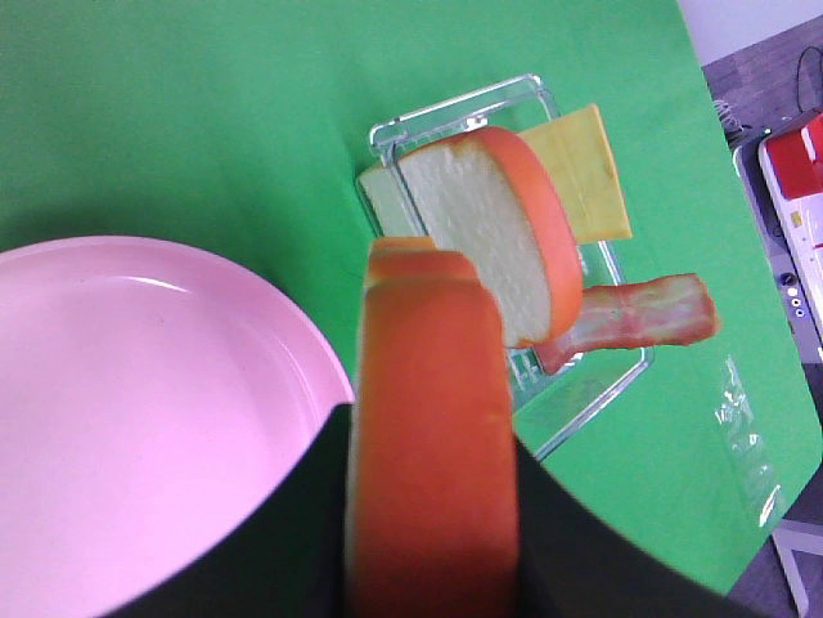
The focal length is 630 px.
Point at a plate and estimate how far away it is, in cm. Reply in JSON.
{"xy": [167, 385], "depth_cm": 28.0}
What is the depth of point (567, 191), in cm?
38.7
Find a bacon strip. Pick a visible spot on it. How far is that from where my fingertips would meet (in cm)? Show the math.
Where the fingertips would meet: pixel (408, 447), depth ≈ 12.1 cm
Bacon strip: pixel (666, 309), depth ≈ 38.9 cm
Ahead = object depth − fingertip depth = 38.9 − 12.1 = 26.8 cm
Right of the fingertips ≈ 15.7 cm
Down from the fingertips ≈ -1.4 cm
Distance = √(ahead² + right² + down²) = √(26.8² + 15.7² + (-1.4)²) = 31.1 cm
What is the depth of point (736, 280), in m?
0.572
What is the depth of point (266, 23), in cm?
34.3
